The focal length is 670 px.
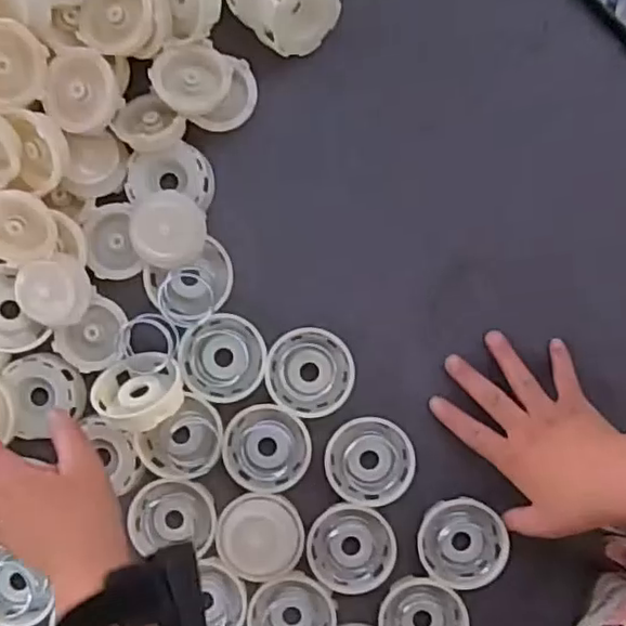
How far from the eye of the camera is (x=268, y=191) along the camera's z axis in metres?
0.479

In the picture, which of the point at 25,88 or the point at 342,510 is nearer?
the point at 25,88

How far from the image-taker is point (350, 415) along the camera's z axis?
0.475 metres

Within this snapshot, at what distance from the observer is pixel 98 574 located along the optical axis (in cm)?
36.1

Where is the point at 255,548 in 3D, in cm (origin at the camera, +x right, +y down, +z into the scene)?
(-3.9, 16.0, 44.9)

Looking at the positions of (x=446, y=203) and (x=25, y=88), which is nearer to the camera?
(x=25, y=88)

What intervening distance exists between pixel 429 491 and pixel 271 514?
113 millimetres

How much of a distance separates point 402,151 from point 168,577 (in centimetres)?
31.9

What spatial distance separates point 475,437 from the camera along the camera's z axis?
1.505 ft

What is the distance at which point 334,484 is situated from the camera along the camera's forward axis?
1.543ft

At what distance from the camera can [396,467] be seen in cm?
47.2

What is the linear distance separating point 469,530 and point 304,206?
0.844ft

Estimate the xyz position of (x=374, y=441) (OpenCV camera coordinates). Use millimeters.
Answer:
(43, 92, 473)

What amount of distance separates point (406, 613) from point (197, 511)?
6.51 inches

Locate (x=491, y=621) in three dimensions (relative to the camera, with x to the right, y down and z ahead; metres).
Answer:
(0.135, 0.234, 0.502)

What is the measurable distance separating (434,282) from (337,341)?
3.21 inches

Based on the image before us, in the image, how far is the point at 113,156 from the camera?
18.37 inches

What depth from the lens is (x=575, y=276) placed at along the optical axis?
1.608ft

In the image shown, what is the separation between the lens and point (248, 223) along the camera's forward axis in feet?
1.584

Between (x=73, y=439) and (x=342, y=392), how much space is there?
7.21 inches
